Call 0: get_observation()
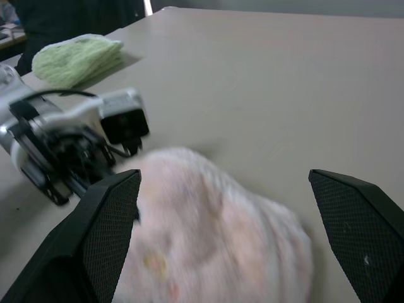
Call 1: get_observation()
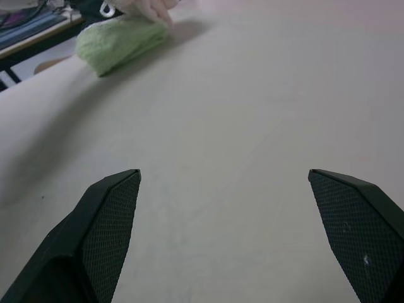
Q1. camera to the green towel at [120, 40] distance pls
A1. 0.422 m.

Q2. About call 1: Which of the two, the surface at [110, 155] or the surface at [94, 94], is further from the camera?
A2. The farther one is the surface at [94, 94].

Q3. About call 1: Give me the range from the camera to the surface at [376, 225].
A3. I'd say 0.064 m.

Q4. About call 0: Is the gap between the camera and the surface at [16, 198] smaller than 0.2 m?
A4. No.

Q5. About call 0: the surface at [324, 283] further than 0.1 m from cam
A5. Yes.

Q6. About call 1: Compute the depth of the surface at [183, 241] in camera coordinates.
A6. Around 0.176 m.

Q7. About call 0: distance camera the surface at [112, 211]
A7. That's 0.074 m.

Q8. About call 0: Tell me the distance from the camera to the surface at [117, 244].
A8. 0.076 m from the camera.

